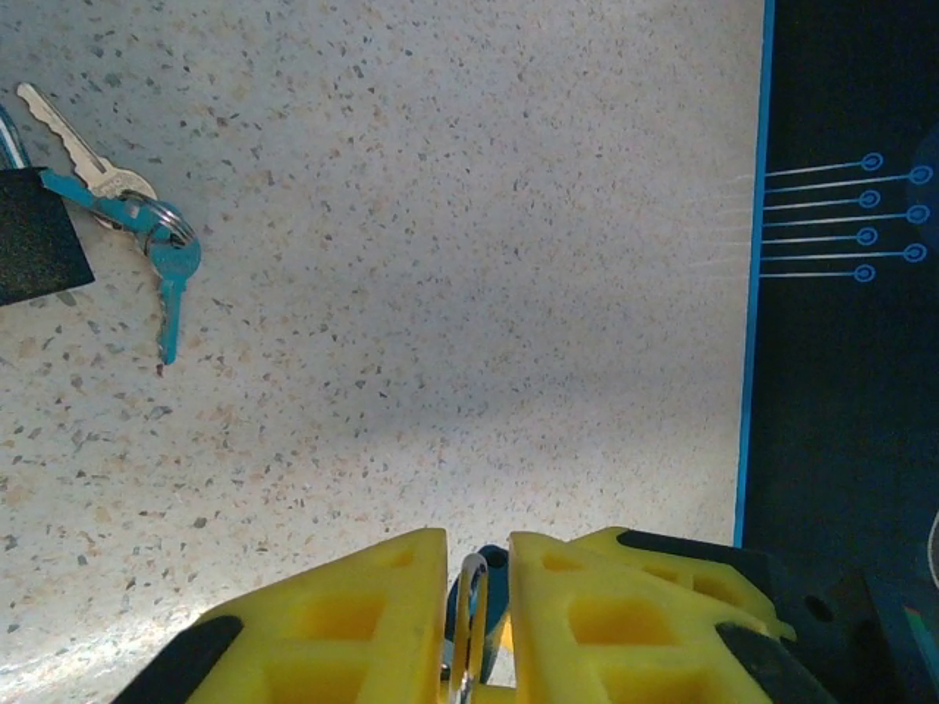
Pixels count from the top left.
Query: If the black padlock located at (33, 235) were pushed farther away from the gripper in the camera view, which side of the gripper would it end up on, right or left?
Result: left
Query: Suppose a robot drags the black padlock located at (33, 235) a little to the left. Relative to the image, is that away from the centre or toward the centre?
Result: away from the centre
